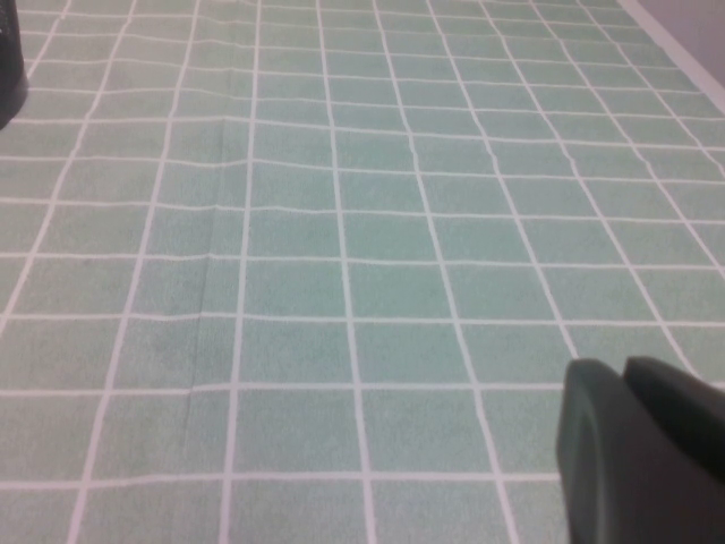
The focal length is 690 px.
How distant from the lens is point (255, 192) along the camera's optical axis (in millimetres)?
387

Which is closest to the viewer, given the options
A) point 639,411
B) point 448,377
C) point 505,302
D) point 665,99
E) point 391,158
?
point 639,411

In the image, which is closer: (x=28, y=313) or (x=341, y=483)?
(x=341, y=483)

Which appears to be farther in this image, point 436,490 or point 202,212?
point 202,212

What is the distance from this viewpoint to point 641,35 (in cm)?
62.0

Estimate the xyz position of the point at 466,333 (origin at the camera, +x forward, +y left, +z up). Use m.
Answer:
(0.321, -0.050, -0.022)

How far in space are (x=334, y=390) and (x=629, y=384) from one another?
19.3 cm

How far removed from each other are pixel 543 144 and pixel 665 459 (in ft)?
1.316

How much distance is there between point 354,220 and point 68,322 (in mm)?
154

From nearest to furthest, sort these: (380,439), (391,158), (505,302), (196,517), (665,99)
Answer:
(196,517)
(380,439)
(505,302)
(391,158)
(665,99)

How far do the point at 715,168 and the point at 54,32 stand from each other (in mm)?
474

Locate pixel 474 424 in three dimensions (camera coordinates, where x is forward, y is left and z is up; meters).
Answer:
(0.283, -0.047, -0.057)

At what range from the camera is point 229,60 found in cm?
50.3

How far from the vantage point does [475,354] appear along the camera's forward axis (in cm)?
31.2

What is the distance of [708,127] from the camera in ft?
1.637

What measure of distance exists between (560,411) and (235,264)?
0.548ft

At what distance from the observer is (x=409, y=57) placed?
538mm

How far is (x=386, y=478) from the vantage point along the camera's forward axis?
0.259m

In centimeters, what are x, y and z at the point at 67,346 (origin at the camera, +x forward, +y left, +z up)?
(29.2, 12.3, -2.5)

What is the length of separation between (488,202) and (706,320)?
0.428 feet

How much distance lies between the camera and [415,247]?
0.365 meters

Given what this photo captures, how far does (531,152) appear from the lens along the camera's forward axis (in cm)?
44.8
